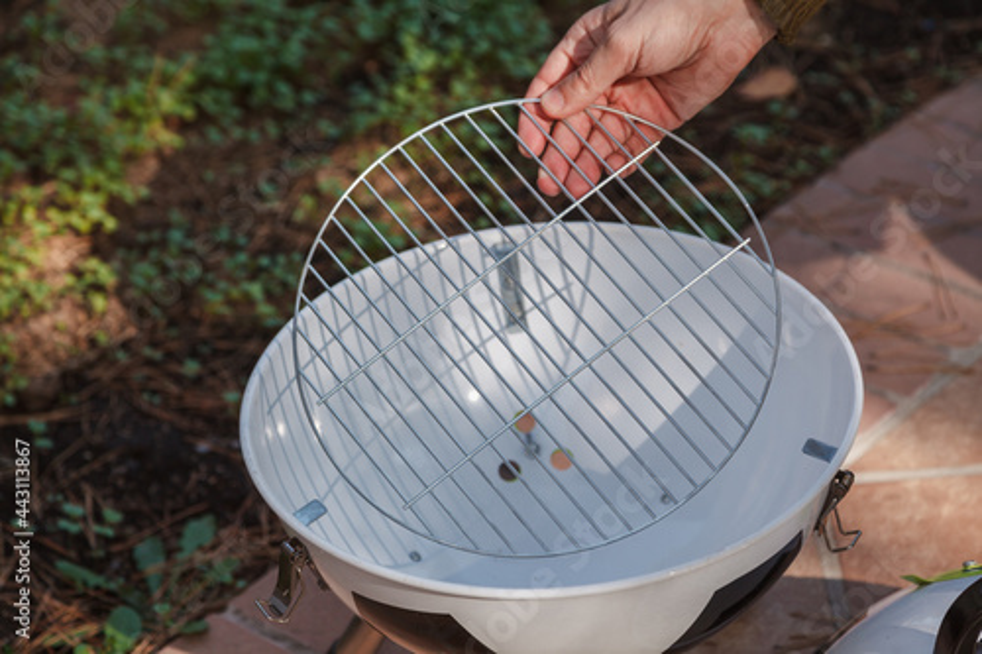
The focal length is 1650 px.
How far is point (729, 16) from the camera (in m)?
1.106
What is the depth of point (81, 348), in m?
1.463
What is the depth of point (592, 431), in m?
1.106
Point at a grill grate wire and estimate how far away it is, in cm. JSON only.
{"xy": [535, 332], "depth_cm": 111.7}
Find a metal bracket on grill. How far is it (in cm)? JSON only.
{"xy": [289, 582], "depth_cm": 93.5}
